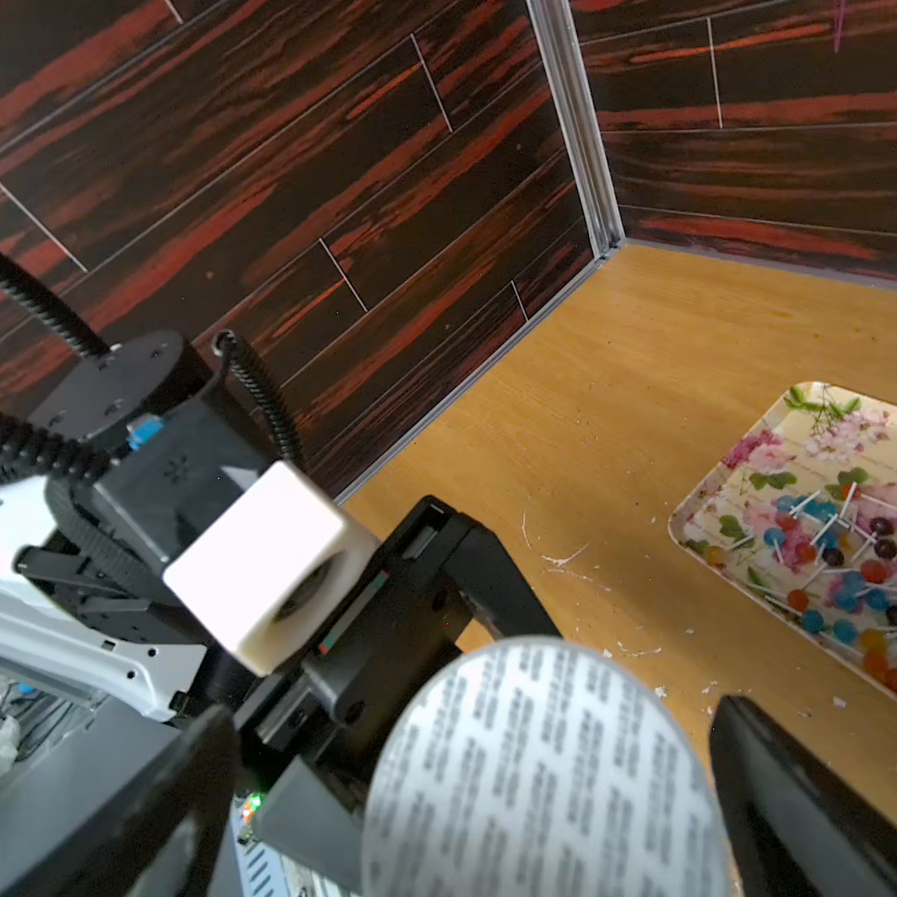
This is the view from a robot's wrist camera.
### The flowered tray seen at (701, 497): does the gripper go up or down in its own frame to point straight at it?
down

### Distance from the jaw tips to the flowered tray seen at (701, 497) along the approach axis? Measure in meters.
0.34

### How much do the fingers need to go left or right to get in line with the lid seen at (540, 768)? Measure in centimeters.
right by 1

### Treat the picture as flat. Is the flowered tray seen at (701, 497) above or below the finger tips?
above

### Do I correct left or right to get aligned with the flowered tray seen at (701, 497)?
right

